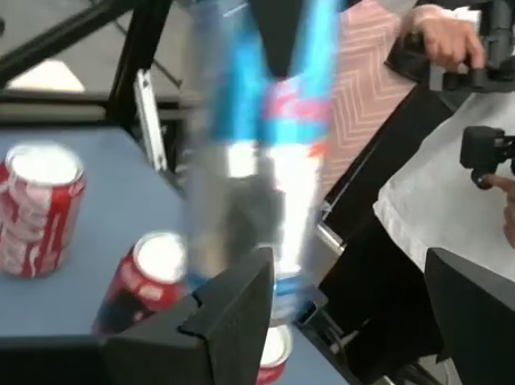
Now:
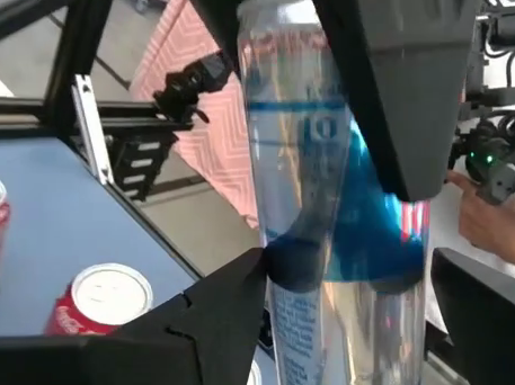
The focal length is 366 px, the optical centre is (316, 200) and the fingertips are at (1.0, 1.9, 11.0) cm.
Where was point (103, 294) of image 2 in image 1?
[160, 253]
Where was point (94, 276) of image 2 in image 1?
[153, 239]
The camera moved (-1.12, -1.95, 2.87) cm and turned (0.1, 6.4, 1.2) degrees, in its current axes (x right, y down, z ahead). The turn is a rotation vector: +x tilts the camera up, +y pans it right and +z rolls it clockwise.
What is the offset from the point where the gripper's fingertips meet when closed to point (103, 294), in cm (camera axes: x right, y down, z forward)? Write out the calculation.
Match in image 1: (160, 253)
Lens distortion: small
With the camera's turn undone = (160, 253) rotated by (-0.1, -6.4, -1.2) degrees = (110, 261)
Disparity in y = 261 − 294 = -33 px
Pixels from centre = 261 − 200 = 61 px
Depth = (focal length × move down − pixels from centre × move ahead) / disparity = (366 × (-1.95) − 61 × 2.87) / (-33) = (-713.7 − 175.07) / (-33) = -888.77 / (-33) = 26.9 cm
Right of the camera ≈ -15.9 cm
Down from the camera ≈ 7.0 cm
From the fingertips = (right, down, depth) − fingertips = (-15.9, 7.0, 26.9) − (1.0, 1.9, 11.0) = (-16.9, 5.1, 15.9) cm
Between the fingers? no
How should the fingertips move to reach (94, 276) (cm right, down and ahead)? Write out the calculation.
Match in image 1: (153, 239)
Lens distortion: small
With the camera's turn undone = (153, 239) rotated by (-0.1, -6.4, -1.2) degrees = (102, 246)
Disparity in y = 246 − 276 = -30 px
Pixels from centre = 246 − 200 = 46 px
Depth = (focal length × move down − pixels from centre × move ahead) / disparity = (366 × (-1.95) − 46 × 2.87) / (-30) = (-713.7 − 132.02) / (-30) = -845.72 / (-30) = 28.2 cm
Right of the camera ≈ -17.3 cm
Down from the camera ≈ 5.9 cm
From the fingertips = (right, down, depth) − fingertips = (-17.3, 5.9, 28.2) − (1.0, 1.9, 11.0) = (-18.3, 4.0, 17.2) cm
Between the fingers? no
